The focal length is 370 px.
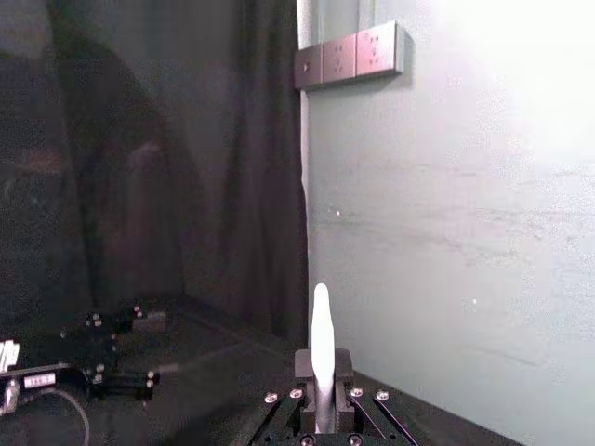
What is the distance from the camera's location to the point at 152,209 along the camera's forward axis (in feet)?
2.705

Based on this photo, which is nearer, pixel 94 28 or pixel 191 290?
pixel 94 28

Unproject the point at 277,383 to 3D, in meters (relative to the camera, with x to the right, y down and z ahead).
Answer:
(-0.026, 0.215, 0.492)

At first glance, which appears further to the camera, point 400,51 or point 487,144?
point 400,51

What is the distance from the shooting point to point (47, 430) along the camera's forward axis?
0.400 m

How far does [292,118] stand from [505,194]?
20.08 inches

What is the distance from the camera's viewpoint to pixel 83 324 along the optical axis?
1.212 ft

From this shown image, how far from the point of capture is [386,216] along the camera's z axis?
2.671 feet

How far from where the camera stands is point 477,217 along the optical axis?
0.685 meters

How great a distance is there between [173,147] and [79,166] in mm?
193

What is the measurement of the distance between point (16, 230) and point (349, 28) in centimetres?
79.6

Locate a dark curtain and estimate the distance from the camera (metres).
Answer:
(140, 139), 0.781 metres

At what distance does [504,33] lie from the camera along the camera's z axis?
621mm

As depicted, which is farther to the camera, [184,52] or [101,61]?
[184,52]

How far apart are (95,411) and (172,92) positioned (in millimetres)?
632

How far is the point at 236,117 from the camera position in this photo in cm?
87.9

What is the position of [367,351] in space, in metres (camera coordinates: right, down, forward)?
(0.172, 0.311, 0.888)

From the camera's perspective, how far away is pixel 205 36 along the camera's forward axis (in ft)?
2.676
